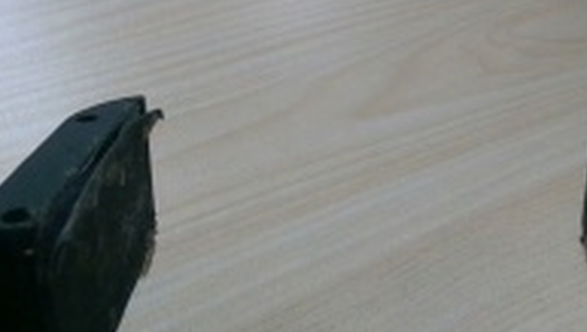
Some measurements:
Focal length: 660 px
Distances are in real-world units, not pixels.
(1) For the log: distance between point [214, 190] and point [171, 44]?
Solution: 3.3 in.
(2) Estimate depth: point [214, 190].
Solution: 7.5 in.
(3) Estimate the distance that separates point [156, 254] and point [430, 275].
Solution: 2.7 in.
(4) Camera-to-point [156, 254] range?
Solution: 6.8 in.
(5) What's the range from the camera to point [436, 211]?
Solution: 7.3 in.
(6) I'd like to know the distance between point [436, 211] and point [418, 236].
Solution: 0.4 in.
(7) distance camera point [171, 44]
Solution: 9.9 in.
